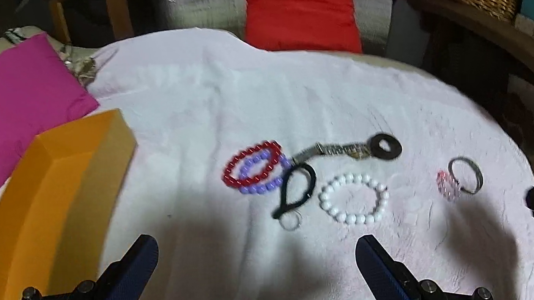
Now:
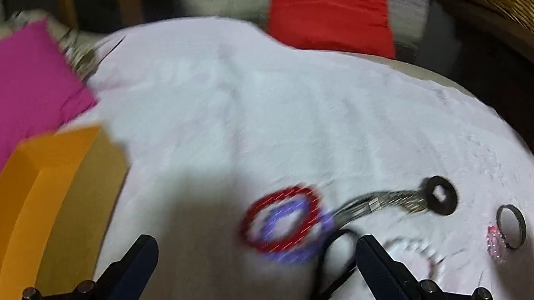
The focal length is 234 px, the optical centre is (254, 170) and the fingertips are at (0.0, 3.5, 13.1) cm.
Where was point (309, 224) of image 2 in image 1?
[272, 164]
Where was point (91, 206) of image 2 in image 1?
[104, 183]
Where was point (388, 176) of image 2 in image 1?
[338, 135]
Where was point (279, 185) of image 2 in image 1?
[251, 145]
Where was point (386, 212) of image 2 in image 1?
[335, 157]
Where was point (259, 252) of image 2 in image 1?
[237, 188]
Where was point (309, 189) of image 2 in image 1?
[272, 143]
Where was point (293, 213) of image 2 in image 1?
[262, 160]
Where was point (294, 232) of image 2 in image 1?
[262, 172]
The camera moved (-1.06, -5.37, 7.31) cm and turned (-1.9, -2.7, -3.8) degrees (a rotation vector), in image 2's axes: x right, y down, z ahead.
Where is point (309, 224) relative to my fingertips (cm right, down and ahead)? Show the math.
Same point in image 1: (272, 164)
Lens distortion: small
With the camera's turn undone = (272, 164) rotated by (1.9, 2.7, 3.8) degrees = (284, 158)
Parallax in y = 158 - 224 = -66 px
Pixels from centre = 158 - 170 = -12 px
Depth = (focal length * move down - pixels from centre * move ahead) / parallax = (234 * (-5.37) - (-12) * 7.31) / (-66) = (-1256.58 - (-87.72)) / (-66) = -1168.86 / (-66) = 17.7 cm
Right of the camera ≈ 4.3 cm
Down from the camera ≈ 4.3 cm
From the fingertips = (right, down, depth) - fingertips = (4.3, 4.3, 17.7) - (0.0, 3.5, 13.1) = (4.3, 0.8, 4.6) cm
Between the fingers? no
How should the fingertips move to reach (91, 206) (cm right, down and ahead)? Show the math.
Same point in image 1: (104, 183)
Lens distortion: too large to triangulate
Estimated depth ≈ 16.4 cm
Right of the camera ≈ -14.0 cm
Down from the camera ≈ 3.1 cm
From the fingertips = (right, down, depth) - fingertips = (-14.0, 3.1, 16.4) - (0.0, 3.5, 13.1) = (-14.0, -0.4, 3.3) cm
Between the fingers? no
